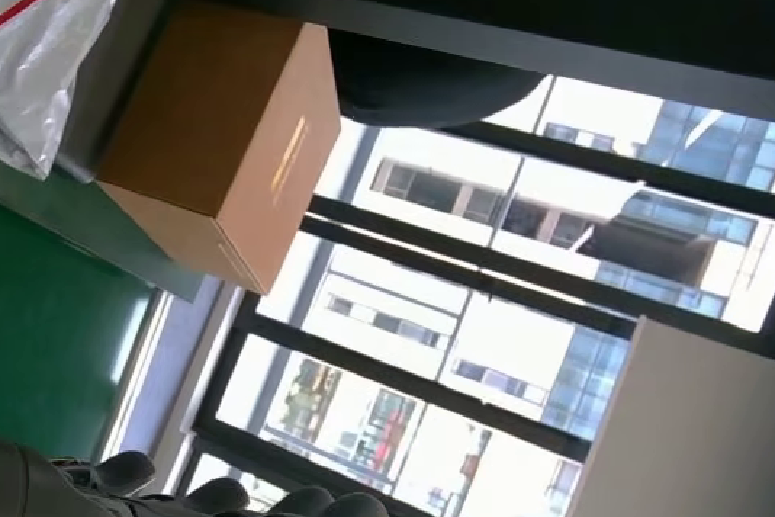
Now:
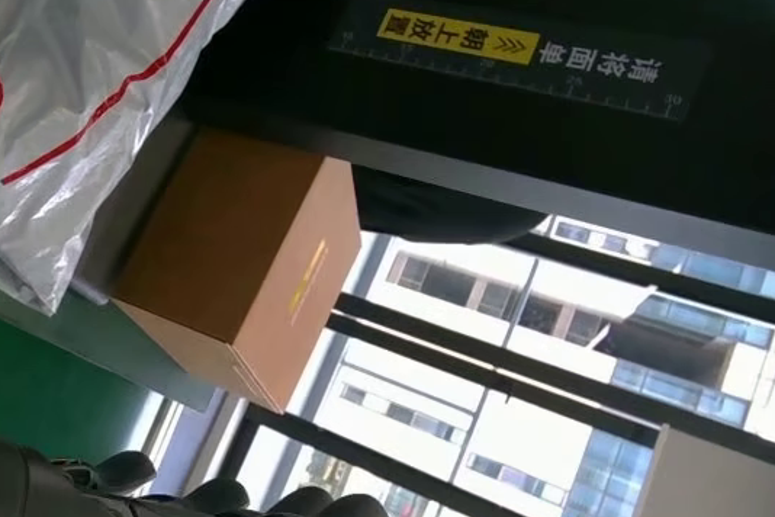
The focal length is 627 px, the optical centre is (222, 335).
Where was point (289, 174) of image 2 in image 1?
[267, 46]
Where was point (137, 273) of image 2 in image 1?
[119, 154]
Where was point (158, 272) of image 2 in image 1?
[141, 150]
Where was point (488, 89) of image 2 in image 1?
out of view
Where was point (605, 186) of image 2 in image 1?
[574, 34]
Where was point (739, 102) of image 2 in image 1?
out of view
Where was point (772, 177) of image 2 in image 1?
[735, 16]
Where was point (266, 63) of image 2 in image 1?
out of view
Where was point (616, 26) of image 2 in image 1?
out of view
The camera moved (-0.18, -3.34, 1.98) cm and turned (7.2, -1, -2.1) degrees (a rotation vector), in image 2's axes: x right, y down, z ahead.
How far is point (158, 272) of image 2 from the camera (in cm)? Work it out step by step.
Same point in image 1: (141, 150)
Lens distortion: small
Corrected for the turn = (141, 150) rotated by (-7.2, 1, 2.1) degrees = (159, 231)
Disparity in y = 231 - 272 = -41 px
Pixels from centre = 231 - 335 = -104 px
Depth = (focal length · move down - pixels from centre · move ahead) / disparity = (627 · (-3.34) - (-104) · 1.98) / (-41) = (-2094.18 - (-205.92)) / (-41) = -1888.26 / (-41) = 46.1 cm
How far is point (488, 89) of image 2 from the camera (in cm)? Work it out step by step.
Same point in image 1: out of view, so can't triangulate
Estimated depth ≈ 35.8 cm
